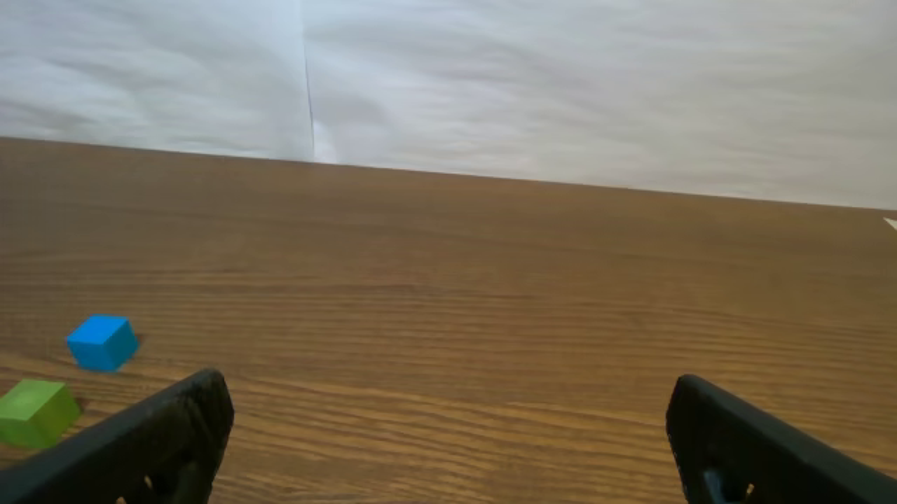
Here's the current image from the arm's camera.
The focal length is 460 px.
**Question:** To keep the small blue cube at (101, 340) in view, which half of the photo should you cover, the right or left?
**Answer:** Right

**Question:** Suppose the small blue cube at (101, 340) stays put and the gripper edges left from the camera's view. Does the gap between them shrink?
**Answer:** Yes

**Question:** If the green cube at (38, 406) were reflected across the gripper in the camera view, which side of the gripper would it end up on, left or right?
**Answer:** Right

**Question:** To place a caption next to the green cube at (38, 406) outside the gap between the green cube at (38, 406) and the gripper, should it sit to the right or left of the green cube at (38, 406)?
**Answer:** Left

